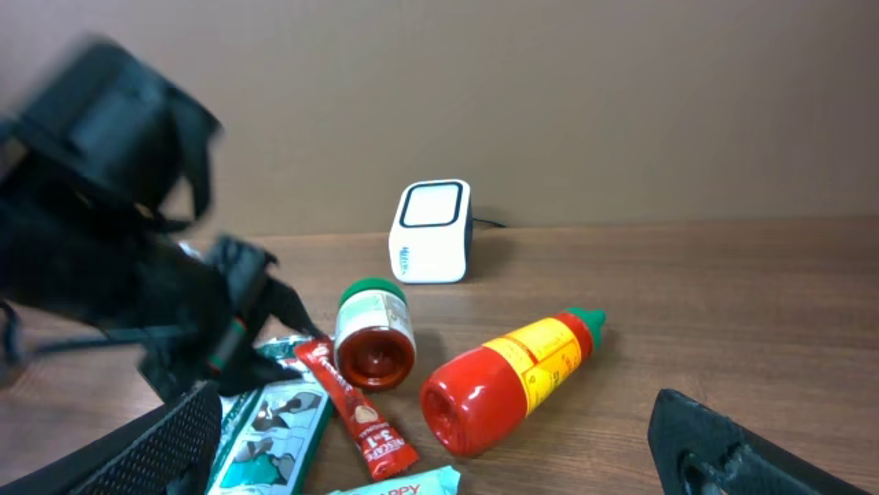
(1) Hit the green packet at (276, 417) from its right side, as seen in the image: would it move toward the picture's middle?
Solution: no
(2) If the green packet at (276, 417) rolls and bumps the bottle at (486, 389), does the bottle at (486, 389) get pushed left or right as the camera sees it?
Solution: right
